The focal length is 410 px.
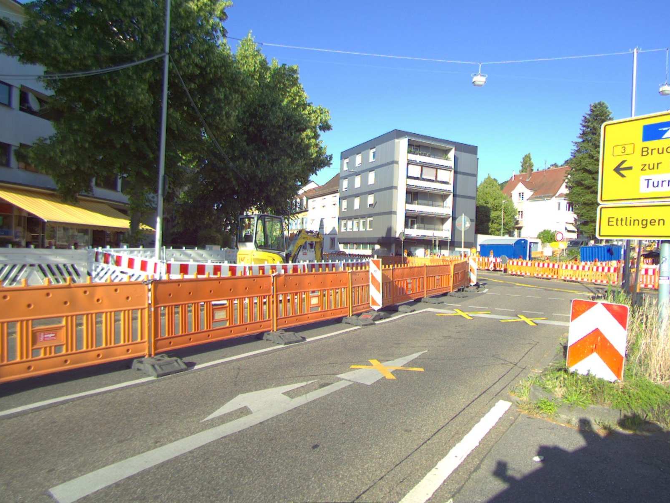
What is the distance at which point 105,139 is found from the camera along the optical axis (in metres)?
12.5

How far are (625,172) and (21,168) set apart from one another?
944 inches

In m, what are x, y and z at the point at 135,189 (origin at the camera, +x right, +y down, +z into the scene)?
(-6.28, -1.87, 13.14)

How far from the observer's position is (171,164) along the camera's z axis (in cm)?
1414

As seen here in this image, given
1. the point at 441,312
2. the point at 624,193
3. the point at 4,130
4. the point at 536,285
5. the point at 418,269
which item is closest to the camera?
the point at 624,193

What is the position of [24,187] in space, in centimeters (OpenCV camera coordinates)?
(-1447, -287, 1956)

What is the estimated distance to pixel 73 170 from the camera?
11668 mm

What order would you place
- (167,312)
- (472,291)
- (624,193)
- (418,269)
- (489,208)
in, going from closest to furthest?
(167,312) < (624,193) < (418,269) < (472,291) < (489,208)

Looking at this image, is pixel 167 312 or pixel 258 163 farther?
pixel 258 163

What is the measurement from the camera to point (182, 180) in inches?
603

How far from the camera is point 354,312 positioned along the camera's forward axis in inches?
353

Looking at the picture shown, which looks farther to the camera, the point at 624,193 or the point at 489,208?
the point at 489,208

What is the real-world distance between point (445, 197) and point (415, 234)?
21.3ft

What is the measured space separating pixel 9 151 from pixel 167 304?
19.8m

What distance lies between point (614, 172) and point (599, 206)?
1.67ft

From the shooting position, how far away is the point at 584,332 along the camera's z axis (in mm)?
4309

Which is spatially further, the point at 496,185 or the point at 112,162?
the point at 496,185

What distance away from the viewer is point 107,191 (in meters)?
25.9

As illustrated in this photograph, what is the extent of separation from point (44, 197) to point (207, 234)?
38.9 feet

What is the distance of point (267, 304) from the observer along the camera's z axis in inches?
271

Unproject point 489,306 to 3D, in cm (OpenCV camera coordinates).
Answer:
(411, 139, 1086)

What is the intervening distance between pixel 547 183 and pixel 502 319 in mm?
66993

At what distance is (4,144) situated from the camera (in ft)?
63.9
